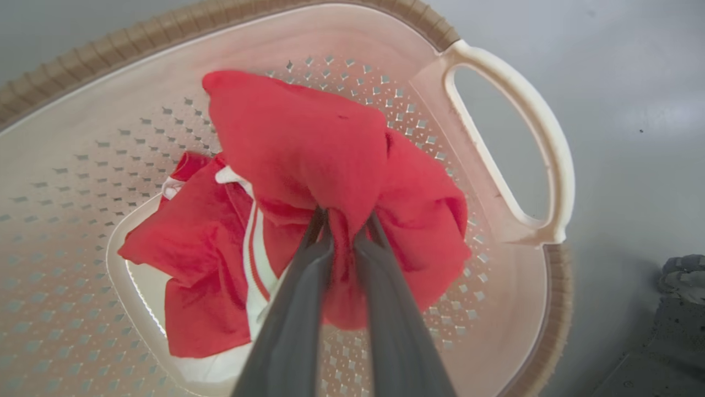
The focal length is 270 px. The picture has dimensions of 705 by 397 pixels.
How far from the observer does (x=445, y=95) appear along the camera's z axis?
17.7 cm

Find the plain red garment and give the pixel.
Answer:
(308, 138)

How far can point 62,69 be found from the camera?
9.9cm

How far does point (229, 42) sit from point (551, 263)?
0.217m

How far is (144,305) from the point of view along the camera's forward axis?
217 mm

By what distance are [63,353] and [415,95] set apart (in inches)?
10.72

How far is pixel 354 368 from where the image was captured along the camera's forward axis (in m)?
0.208

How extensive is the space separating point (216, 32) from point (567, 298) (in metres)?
0.231

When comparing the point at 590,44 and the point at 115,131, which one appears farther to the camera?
the point at 590,44

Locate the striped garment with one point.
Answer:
(198,259)

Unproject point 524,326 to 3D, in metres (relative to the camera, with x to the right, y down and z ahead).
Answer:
(0.106, 0.082, 0.161)

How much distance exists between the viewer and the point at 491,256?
201 millimetres

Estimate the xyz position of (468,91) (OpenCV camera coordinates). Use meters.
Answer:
(0.137, -0.115, 0.310)

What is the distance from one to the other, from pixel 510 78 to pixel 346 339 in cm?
23.2

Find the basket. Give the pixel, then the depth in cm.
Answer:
[66, 220], 16.6 cm

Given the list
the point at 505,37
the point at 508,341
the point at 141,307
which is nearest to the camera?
the point at 508,341

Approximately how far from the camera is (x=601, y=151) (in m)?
0.348

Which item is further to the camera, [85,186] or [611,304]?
[611,304]

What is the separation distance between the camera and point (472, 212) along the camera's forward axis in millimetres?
207

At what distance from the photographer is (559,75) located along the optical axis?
34.0cm
